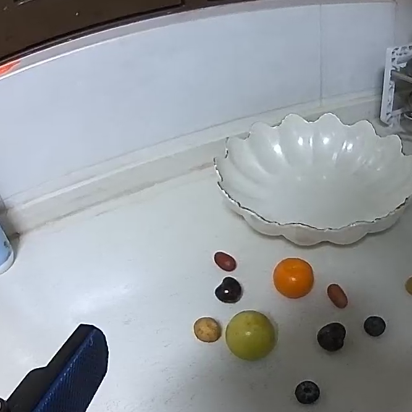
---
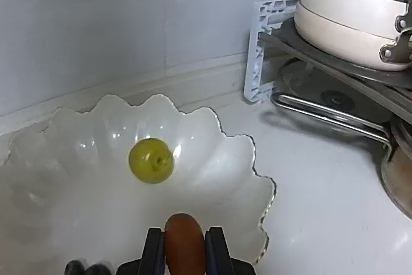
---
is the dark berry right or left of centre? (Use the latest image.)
left
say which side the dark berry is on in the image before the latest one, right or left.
right
